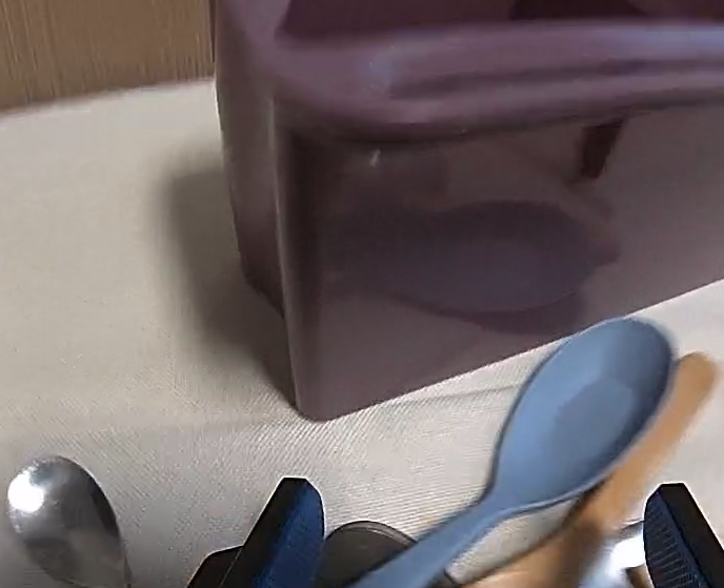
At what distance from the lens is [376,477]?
14.9 centimetres

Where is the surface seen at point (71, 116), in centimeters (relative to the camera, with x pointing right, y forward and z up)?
(-11.7, 23.3, 6.9)

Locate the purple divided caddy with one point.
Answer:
(531, 156)

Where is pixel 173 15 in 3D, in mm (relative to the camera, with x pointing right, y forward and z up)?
(-87, 260, 121)

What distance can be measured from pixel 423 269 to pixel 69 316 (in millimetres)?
106

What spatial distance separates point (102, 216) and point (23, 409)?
7.1cm

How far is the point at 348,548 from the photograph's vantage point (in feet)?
0.438

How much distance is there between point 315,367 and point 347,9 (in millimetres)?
95

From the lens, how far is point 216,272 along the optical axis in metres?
0.186

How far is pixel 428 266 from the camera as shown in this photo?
0.418 feet

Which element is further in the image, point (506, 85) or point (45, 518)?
point (45, 518)

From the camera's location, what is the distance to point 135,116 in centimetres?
23.3

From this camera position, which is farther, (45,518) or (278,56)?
(45,518)

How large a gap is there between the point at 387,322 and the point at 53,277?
10.9 centimetres

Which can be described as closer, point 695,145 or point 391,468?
point 695,145

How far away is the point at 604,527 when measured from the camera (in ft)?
0.431

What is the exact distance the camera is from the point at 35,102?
27.5cm

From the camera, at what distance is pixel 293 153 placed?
9.7cm
